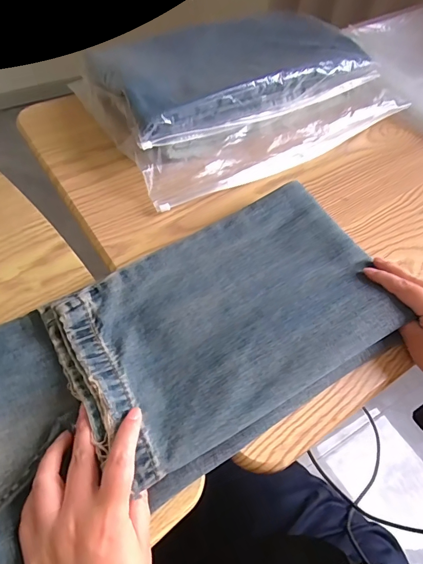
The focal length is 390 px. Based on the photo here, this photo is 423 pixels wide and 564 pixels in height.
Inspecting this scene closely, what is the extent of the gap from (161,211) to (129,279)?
11.1 cm

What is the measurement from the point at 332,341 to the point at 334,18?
134.5cm

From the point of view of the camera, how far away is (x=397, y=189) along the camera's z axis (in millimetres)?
542

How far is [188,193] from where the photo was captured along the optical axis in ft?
1.56

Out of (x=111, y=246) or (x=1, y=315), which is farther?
(x=111, y=246)

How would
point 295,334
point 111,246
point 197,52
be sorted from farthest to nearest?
1. point 197,52
2. point 111,246
3. point 295,334

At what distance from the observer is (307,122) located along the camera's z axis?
21.71 inches

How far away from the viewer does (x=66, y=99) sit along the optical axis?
0.59m

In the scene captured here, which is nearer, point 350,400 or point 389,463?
point 350,400

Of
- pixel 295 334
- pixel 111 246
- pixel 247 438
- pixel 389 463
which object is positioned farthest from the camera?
pixel 389 463

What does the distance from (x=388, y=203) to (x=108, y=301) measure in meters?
0.39

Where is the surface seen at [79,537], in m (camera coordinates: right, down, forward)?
(-0.085, 0.165, 0.248)

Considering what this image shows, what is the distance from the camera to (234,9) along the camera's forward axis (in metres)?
1.49

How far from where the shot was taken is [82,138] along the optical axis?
1.774 feet

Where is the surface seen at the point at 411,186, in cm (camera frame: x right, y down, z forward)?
(28.0, -13.3, 54.4)

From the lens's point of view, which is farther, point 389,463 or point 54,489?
point 389,463

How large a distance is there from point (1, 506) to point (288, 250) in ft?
1.15

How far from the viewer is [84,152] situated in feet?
1.72

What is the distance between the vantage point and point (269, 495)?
1.631 ft

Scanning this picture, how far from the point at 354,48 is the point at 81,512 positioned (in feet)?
2.10

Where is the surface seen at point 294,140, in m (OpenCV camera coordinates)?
(0.115, -0.196, 0.539)

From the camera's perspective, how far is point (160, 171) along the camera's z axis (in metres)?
0.47
